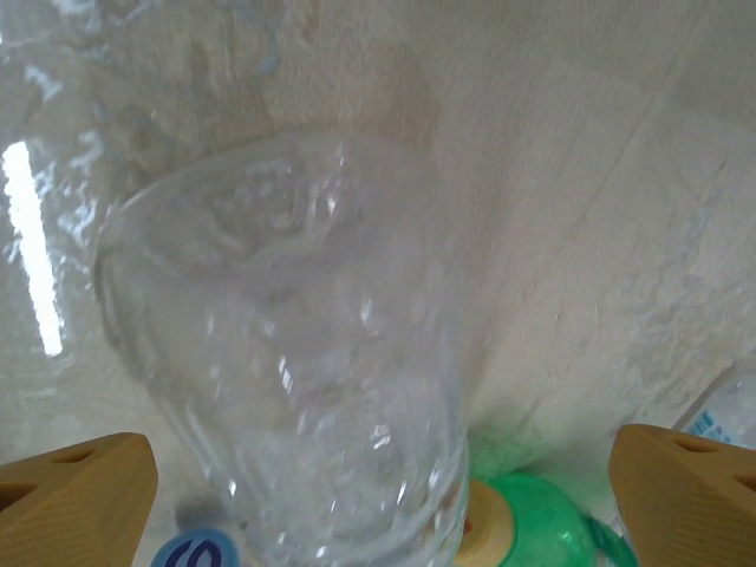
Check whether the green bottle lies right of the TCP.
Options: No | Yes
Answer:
Yes
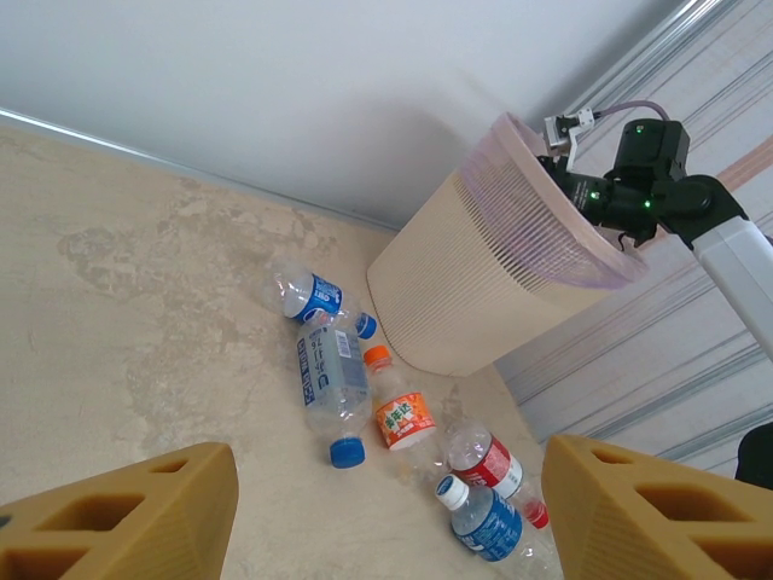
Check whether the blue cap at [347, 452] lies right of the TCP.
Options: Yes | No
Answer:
No
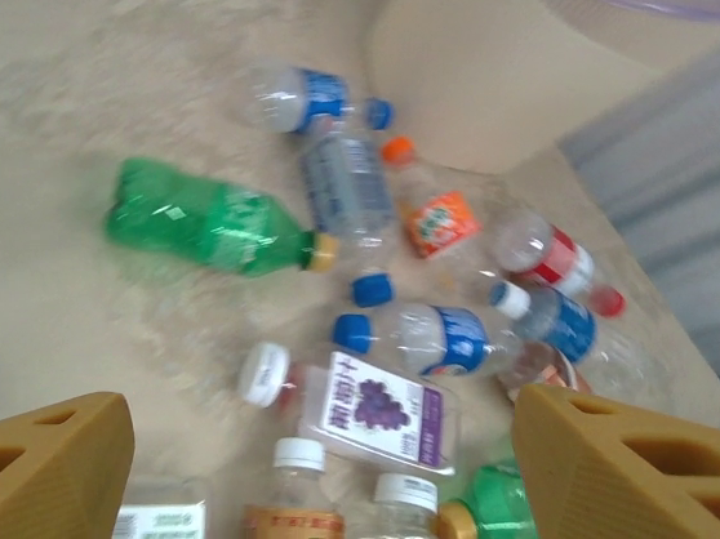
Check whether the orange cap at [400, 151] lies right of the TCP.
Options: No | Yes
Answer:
Yes
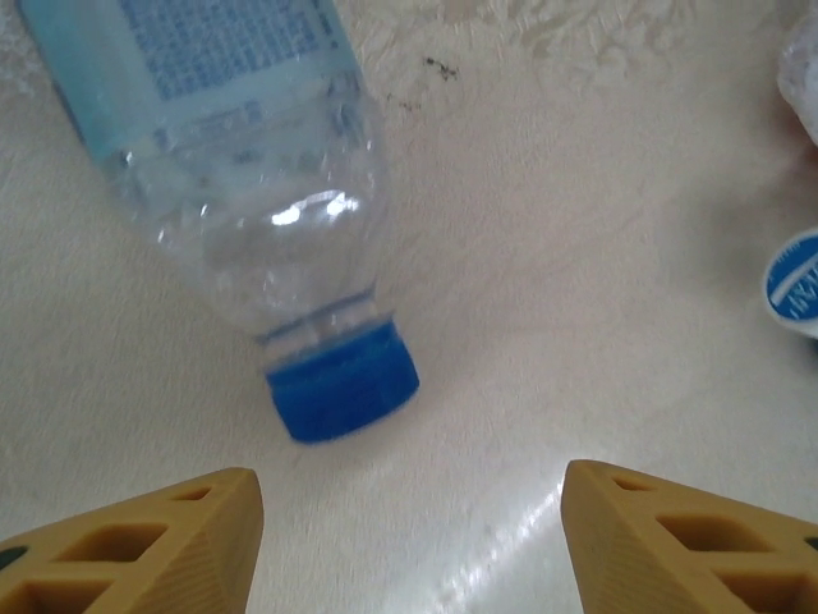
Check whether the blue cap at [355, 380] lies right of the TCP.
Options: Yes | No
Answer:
No
